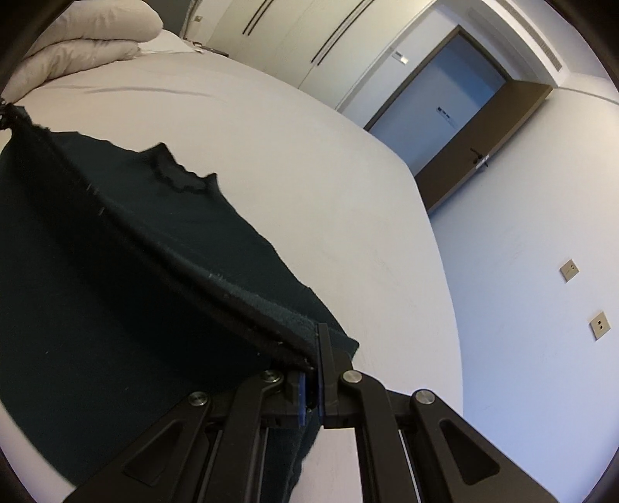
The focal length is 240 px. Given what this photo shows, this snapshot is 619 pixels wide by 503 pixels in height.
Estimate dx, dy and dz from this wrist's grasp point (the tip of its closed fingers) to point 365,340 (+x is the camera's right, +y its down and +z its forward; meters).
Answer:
(0.059, 0.042, 0.109)

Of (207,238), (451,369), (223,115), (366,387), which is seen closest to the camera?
(366,387)

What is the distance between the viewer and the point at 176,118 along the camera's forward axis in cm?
31.8

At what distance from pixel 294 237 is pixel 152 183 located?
0.584 ft

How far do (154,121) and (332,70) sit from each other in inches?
75.37

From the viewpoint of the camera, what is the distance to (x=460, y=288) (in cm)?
130.0

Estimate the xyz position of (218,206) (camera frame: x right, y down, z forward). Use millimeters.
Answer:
(-96, -63, 234)

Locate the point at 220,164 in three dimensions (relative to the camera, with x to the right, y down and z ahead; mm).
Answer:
(-123, -143, 296)

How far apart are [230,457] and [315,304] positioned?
0.606ft

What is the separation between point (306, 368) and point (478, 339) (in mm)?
1346

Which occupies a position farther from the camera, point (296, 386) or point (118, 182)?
point (118, 182)

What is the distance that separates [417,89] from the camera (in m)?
1.859

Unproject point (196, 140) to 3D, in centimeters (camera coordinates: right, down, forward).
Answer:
(-17.6, -19.7, 30.5)

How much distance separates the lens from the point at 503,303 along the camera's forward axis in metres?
0.969

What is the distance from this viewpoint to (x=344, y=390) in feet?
0.247

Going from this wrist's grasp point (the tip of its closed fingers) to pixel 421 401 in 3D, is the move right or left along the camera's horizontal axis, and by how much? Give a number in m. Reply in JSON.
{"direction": "right", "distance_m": 0.036}

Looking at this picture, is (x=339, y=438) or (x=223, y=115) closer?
(x=339, y=438)

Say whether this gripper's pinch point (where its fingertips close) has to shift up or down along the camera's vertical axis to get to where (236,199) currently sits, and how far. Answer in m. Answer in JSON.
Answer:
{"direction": "up", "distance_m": 0.117}

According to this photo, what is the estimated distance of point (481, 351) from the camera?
37.44 inches

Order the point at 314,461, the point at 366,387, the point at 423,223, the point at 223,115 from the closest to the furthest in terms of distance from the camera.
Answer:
1. the point at 366,387
2. the point at 314,461
3. the point at 223,115
4. the point at 423,223

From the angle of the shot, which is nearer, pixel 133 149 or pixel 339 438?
pixel 339 438

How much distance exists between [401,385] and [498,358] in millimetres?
1098

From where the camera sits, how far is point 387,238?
40.2 cm

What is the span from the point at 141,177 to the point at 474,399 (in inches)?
55.06

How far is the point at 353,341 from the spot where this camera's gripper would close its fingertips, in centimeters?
11.3

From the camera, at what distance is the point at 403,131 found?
7.356ft

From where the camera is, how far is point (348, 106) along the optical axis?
1948 mm
